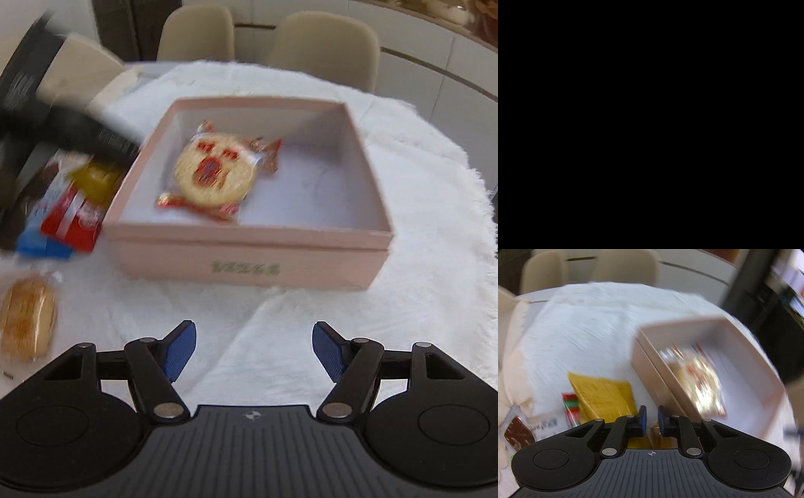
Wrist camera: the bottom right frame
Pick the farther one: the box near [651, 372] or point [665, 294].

Point [665, 294]

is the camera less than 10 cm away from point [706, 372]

No

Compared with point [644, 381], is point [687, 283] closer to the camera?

No

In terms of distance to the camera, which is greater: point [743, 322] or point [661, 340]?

Point [743, 322]

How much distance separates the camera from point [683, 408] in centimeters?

12.9 cm

